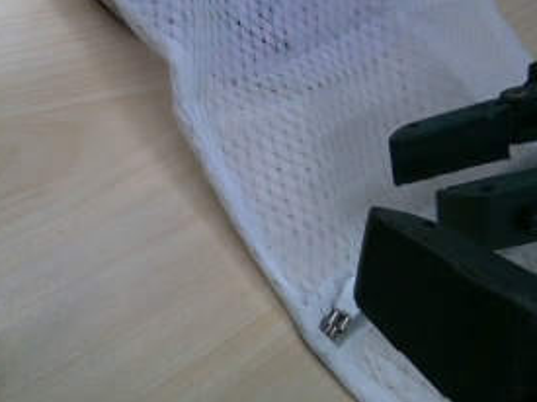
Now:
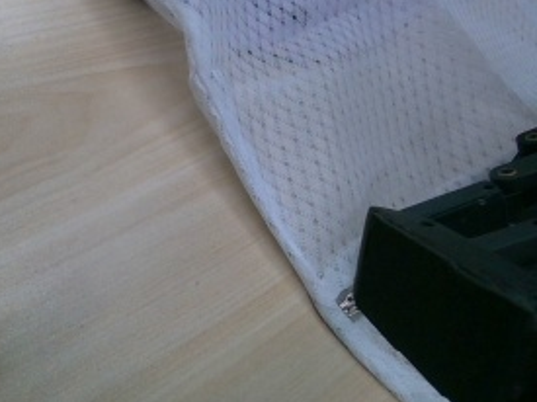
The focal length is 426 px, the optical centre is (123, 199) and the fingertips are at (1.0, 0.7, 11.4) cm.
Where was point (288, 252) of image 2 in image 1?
[273, 280]
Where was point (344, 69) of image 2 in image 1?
[325, 100]
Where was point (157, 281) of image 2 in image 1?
[144, 314]
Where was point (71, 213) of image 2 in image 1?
[59, 245]
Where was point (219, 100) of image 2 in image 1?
[202, 131]
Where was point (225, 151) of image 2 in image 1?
[209, 180]
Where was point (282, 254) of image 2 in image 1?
[267, 283]
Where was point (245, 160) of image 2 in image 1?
[228, 190]
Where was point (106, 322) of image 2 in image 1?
[93, 358]
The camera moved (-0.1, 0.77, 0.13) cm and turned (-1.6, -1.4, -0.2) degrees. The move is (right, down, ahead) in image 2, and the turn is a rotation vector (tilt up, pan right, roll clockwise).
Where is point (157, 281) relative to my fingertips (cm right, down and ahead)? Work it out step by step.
In image 1: (144, 314)
Lens distortion: small
With the camera's turn undone = (144, 314) rotated by (1.6, 1.4, 0.2) degrees = (154, 302)
Parallax in y = 302 - 281 = 21 px
Pixels from centre = 302 - 199 = 103 px
Depth = (focal length × move down - pixels from centre × move ahead) / parallax = (426 × 0.77 - 103 × 0.13) / 21 = (328.02 - 13.39) / 21 = 314.63 / 21 = 15.0 cm
Right of the camera = (x - centre x) × depth / focal length = (157 - 123) × 15.0 / 426 = 1.2 cm
Down from the camera = (y - centre y) × depth / focal length = (281 - 199) × 15.0 / 426 = 2.9 cm
From the fingertips = (right, down, depth) - fingertips = (1.2, 2.9, 15.0) - (1.0, 0.7, 11.4) = (0.2, 2.2, 3.6) cm
Would the fingertips close on that exact spot? no
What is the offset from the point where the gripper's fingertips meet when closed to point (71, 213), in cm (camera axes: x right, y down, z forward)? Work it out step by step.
In image 1: (59, 245)
Lens distortion: small
With the camera's turn undone = (59, 245) rotated by (1.6, 1.4, 0.2) degrees = (70, 233)
Parallax in y = 233 - 213 = 20 px
Pixels from centre = 233 - 199 = 34 px
Depth = (focal length × move down - pixels from centre × move ahead) / parallax = (426 × 0.77 - 34 × 0.13) / 20 = (328.02 - 4.42) / 20 = 323.6 / 20 = 16.2 cm
Right of the camera = (x - centre x) × depth / focal length = (71 - 123) × 16.2 / 426 = -2.0 cm
Down from the camera = (y - centre y) × depth / focal length = (213 - 199) × 16.2 / 426 = 0.5 cm
From the fingertips = (right, down, depth) - fingertips = (-2.0, 0.5, 16.2) - (1.0, 0.7, 11.4) = (-3.0, -0.2, 4.8) cm
Would the fingertips close on that exact spot? no
